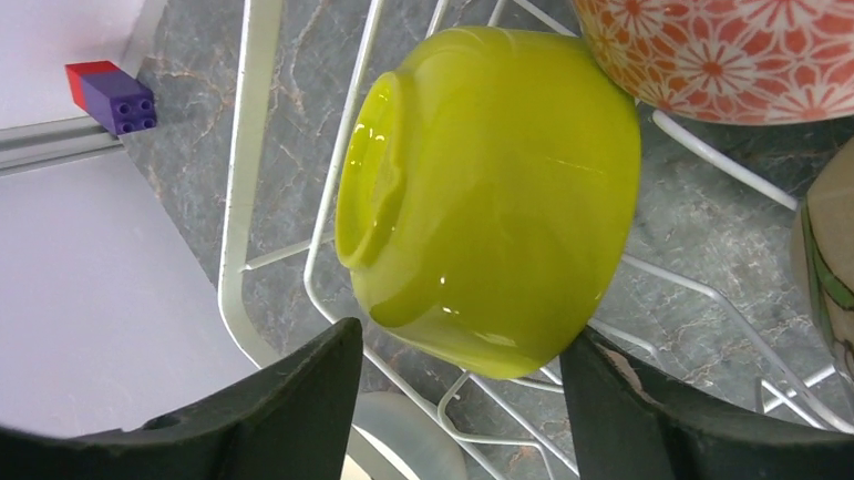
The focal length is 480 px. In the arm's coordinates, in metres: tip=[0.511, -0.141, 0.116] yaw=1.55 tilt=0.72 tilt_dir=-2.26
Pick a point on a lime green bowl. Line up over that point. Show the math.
Lime green bowl: pixel (491, 179)
Where the gripper would land: (578, 227)
Gap right in the picture ≈ 0.021 m (measured in the arm's xy plane; from this camera angle, the point appears left of the landing spot)
Gap up in the picture ≈ 0.053 m
Picture right, in the arm's axes = (cos(yaw), sin(yaw)) = (cos(1.55), sin(1.55)) = (0.021, 1.000)
Picture up, in the arm's axes = (-sin(yaw), cos(yaw)) = (-1.000, 0.021)
Move = gap right × picture right + gap up × picture up = 0.021 × (0.021, 1.000) + 0.053 × (-1.000, 0.021) = (-0.053, 0.022) m
Target = tip + move = (0.511, -0.141) + (-0.053, 0.022) = (0.458, -0.119) m
Distance to move = √((-0.053)² + 0.022²) = 0.057 m
Lined up before moving (within 0.02 m)? 0.057 ≥ 0.02, so no
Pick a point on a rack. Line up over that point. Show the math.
Rack: pixel (827, 417)
Where the gripper would land: (578, 227)
Gap right in the picture ≈ 0.112 m
Gap up in the picture ≈ -0.057 m
Picture right, in the arm's axes = (cos(yaw), sin(yaw)) = (cos(1.55), sin(1.55)) = (0.021, 1.000)
Picture up, in the arm's axes = (-sin(yaw), cos(yaw)) = (-1.000, 0.021)
Move = gap right × picture right + gap up × picture up = 0.112 × (0.021, 1.000) + (-0.057) × (-1.000, 0.021) = (0.059, 0.111) m
Target = tip + move = (0.511, -0.141) + (0.059, 0.111) = (0.570, -0.030) m
Distance to move = √(0.059² + 0.111²) = 0.126 m
Lined up before moving (within 0.02 m)? 0.126 ≥ 0.02, so no
